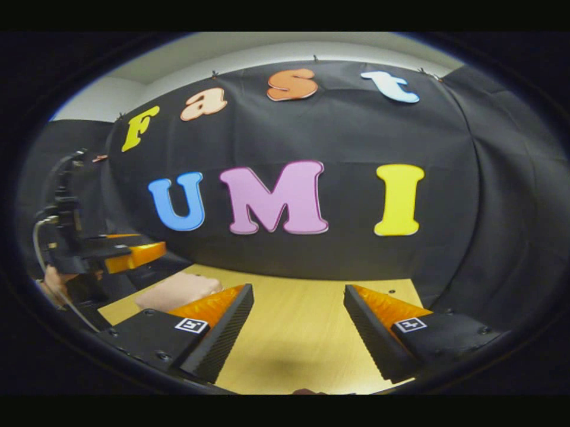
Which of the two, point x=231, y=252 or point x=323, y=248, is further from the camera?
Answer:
Point x=231, y=252
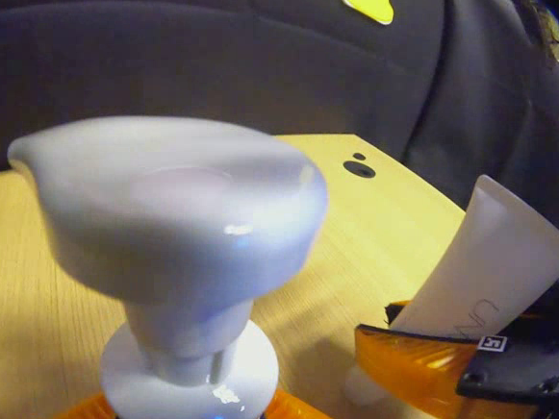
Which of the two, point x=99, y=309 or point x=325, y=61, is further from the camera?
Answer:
Point x=325, y=61
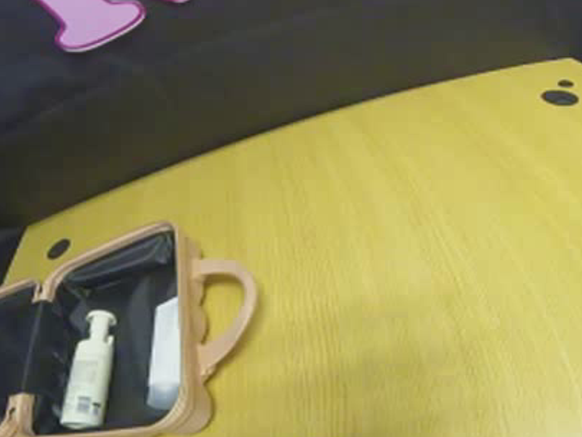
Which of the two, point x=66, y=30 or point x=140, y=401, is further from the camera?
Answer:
Point x=66, y=30
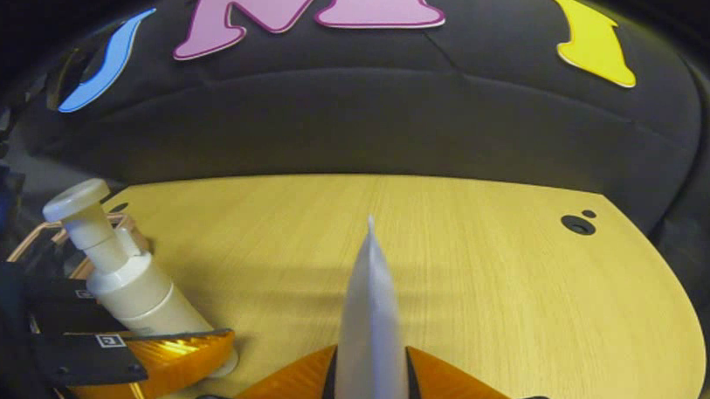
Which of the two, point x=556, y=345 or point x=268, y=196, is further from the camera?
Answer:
Point x=268, y=196
